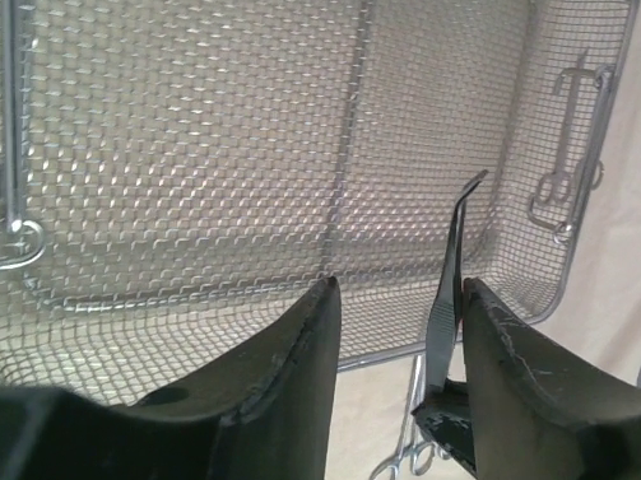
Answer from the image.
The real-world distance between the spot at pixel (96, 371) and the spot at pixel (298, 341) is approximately twenty-one centimetres.
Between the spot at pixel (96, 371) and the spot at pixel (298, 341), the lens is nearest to the spot at pixel (298, 341).
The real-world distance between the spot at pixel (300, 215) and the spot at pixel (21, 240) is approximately sixteen centimetres.
